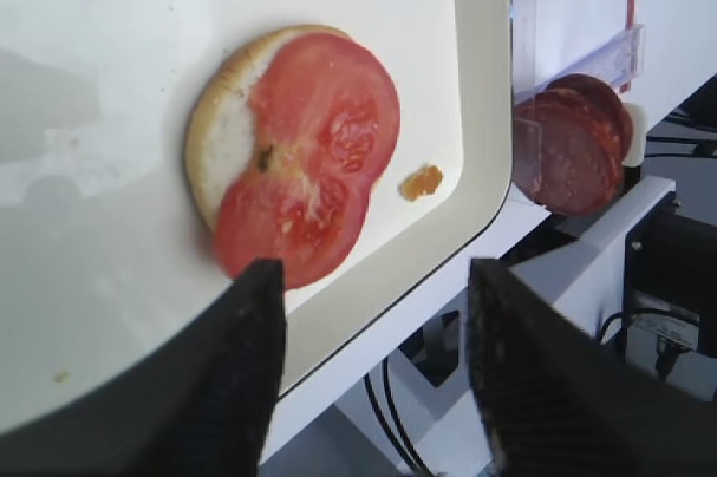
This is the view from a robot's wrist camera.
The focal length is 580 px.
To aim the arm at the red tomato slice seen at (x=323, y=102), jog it 1.7 centimetres left and 1.9 centimetres up.
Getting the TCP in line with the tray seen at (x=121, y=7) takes 7.1 centimetres left and 5.2 centimetres up.
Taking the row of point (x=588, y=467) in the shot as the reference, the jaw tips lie above it.
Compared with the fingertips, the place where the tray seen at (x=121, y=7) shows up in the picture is higher.
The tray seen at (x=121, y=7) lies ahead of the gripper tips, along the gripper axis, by 6.7 centimetres.
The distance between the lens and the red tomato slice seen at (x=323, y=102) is 19.5 centimetres.
